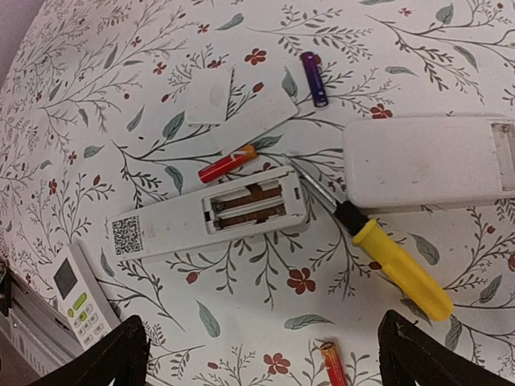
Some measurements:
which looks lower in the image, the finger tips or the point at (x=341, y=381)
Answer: the point at (x=341, y=381)
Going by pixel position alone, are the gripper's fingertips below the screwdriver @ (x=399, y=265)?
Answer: yes
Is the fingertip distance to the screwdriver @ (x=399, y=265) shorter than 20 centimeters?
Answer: yes
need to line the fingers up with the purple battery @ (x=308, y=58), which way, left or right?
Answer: right
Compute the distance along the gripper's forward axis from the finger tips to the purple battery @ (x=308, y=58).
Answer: 0.142 meters
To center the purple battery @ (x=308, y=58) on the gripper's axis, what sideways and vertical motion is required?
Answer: right: 0.035 meters / up: 0.098 meters
